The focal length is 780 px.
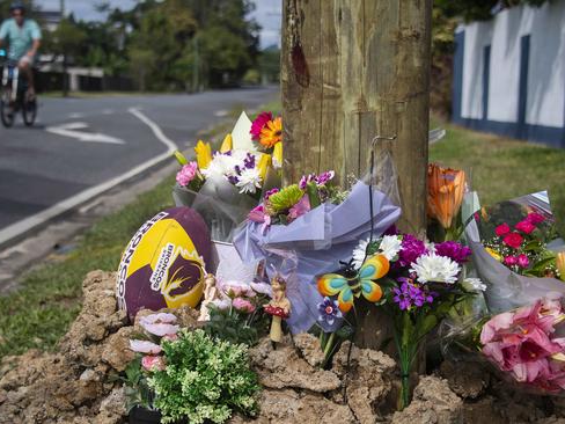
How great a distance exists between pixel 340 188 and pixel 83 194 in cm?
663

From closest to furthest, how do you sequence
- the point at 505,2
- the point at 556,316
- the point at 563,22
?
the point at 556,316 → the point at 563,22 → the point at 505,2

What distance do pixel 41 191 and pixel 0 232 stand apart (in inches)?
82.2

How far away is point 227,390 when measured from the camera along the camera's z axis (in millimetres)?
2487

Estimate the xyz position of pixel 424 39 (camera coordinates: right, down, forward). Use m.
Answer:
(0.47, -0.57, 2.57)

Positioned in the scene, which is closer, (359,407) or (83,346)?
(359,407)

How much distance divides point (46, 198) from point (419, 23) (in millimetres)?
6586

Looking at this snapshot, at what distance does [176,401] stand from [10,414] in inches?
30.3

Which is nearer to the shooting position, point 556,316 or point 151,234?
point 556,316

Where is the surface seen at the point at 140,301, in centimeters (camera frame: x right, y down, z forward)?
(-54, 34, 301)

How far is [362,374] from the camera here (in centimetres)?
248

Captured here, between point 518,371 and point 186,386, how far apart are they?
1023 millimetres

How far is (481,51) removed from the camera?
16897 millimetres

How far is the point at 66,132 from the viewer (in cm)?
1486

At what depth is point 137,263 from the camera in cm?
307

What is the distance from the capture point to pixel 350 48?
8.33 feet

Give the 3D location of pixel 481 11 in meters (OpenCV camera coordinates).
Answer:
(4.14, -4.19, 16.11)

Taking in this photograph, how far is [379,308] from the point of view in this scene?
254 centimetres

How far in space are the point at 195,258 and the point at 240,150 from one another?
52 centimetres

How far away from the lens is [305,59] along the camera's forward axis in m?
2.61

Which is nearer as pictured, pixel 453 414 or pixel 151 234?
pixel 453 414

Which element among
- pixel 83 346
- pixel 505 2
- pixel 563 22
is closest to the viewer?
pixel 83 346

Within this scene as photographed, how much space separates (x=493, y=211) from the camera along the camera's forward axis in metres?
3.04
